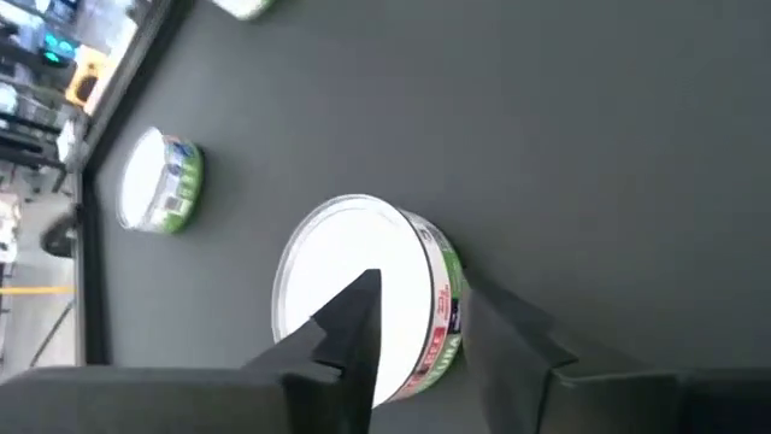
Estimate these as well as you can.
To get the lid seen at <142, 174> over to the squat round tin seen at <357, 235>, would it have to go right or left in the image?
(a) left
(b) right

b

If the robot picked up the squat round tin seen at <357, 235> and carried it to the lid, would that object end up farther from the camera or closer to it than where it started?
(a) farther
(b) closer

a

